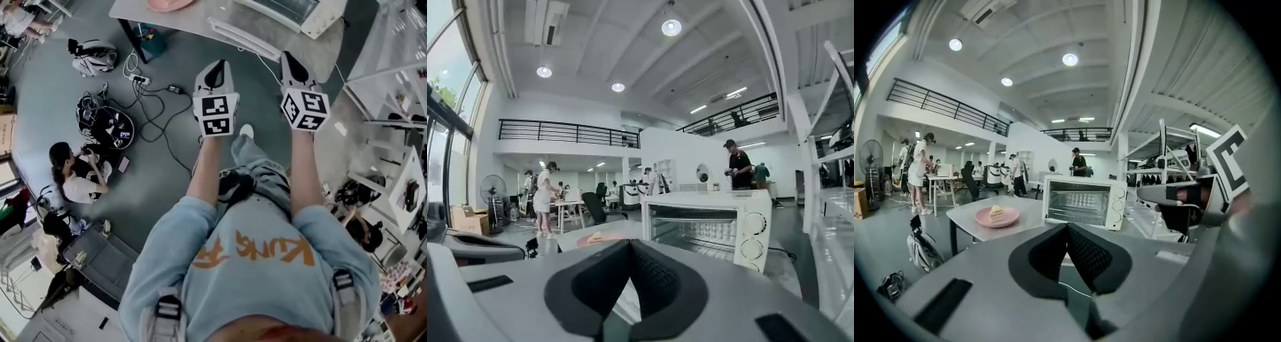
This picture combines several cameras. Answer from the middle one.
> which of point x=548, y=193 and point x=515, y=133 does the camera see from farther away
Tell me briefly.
That would be point x=515, y=133.
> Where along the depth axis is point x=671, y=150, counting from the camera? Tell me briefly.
Point x=671, y=150 sits about 15.6 feet away.
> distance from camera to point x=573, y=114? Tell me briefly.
Somewhere near 16.0 feet.
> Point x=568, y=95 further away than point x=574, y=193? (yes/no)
yes
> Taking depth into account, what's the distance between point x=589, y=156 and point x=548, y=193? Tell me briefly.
The distance is about 10.0 feet.
